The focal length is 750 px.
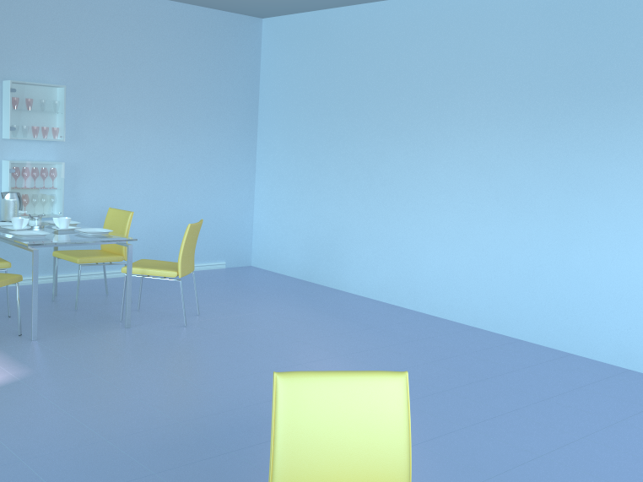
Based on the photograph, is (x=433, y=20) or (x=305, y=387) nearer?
(x=305, y=387)

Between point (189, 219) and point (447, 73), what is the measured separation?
9.37 ft

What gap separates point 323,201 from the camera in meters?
6.81

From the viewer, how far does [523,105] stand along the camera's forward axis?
17.1 ft

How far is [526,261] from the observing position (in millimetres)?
5181

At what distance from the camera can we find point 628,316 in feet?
15.2

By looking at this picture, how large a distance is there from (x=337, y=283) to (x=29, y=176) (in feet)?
9.01

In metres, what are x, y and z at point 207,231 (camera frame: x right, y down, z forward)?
(-1.12, -0.09, 7.29)

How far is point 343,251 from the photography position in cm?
663

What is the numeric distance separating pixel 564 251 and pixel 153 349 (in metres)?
2.71

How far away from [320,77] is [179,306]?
2.52 meters

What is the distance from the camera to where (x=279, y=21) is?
7.22m

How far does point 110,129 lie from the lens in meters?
6.45

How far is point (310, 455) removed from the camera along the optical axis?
5.98 feet

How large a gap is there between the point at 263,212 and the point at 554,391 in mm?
4026

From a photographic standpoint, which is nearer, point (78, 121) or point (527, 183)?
point (527, 183)

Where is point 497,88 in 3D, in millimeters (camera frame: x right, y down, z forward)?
(1258, -1094, 5372)

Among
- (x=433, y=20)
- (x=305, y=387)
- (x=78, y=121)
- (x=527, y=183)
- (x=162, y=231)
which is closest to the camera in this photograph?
(x=305, y=387)

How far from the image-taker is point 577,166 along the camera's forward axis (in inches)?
192

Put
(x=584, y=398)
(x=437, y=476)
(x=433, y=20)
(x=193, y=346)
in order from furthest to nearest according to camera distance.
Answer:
(x=433, y=20) > (x=193, y=346) > (x=584, y=398) > (x=437, y=476)

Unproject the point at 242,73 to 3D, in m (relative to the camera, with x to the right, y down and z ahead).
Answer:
(-0.78, -1.65, 7.34)

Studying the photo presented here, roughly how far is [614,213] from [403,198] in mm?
1793
